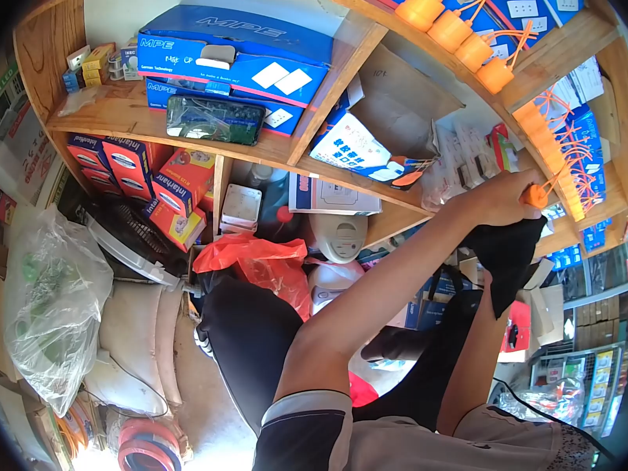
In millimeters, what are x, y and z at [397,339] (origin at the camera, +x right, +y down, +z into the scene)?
(284, 355, 735)

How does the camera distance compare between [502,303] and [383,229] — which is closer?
[502,303]

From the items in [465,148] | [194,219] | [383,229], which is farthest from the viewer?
[383,229]

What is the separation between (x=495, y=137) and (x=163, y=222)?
942 mm

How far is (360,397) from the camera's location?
0.538m

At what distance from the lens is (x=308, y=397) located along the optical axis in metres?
0.171

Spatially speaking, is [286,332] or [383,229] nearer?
[286,332]

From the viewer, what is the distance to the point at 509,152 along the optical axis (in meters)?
0.445

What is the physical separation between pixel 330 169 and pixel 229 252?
0.358 metres

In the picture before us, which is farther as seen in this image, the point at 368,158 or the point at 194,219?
the point at 194,219

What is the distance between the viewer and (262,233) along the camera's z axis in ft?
2.444

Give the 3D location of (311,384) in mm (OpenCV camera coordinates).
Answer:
(-3, 133, 186)

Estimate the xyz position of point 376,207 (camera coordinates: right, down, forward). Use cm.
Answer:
(15.9, -7.1, 60.3)

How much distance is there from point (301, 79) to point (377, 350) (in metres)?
0.835

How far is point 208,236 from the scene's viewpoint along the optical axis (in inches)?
29.67

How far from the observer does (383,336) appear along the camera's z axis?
32.32 inches

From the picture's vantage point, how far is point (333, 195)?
0.594 m

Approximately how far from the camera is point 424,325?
64.6 cm

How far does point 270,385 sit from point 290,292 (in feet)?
1.376

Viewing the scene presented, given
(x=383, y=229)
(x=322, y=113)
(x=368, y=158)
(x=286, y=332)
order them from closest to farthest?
1. (x=286, y=332)
2. (x=322, y=113)
3. (x=368, y=158)
4. (x=383, y=229)

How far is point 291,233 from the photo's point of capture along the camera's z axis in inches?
30.11

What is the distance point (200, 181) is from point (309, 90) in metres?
0.395

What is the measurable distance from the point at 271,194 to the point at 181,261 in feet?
1.359
